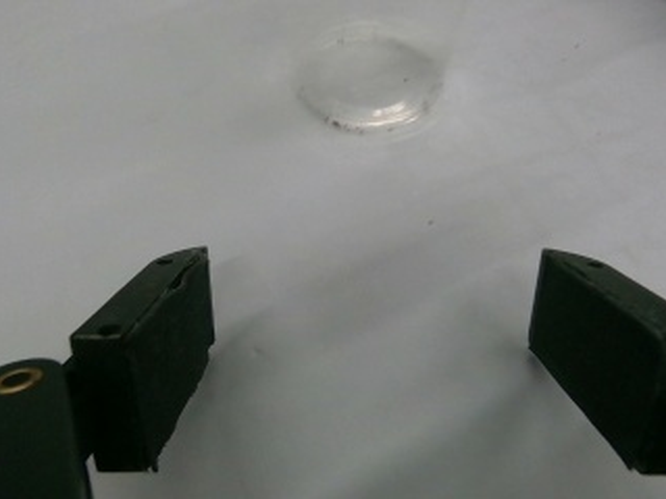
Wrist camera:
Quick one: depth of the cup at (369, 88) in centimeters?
15.0

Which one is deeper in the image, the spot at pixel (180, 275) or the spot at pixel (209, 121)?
spot at pixel (209, 121)

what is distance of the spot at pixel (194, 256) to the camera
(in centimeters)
8.7

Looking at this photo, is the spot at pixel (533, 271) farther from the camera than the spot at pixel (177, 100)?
no

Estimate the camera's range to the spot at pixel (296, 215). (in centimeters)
12.6

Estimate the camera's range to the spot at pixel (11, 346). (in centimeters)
10.8

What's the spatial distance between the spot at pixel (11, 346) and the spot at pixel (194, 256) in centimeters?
6.0

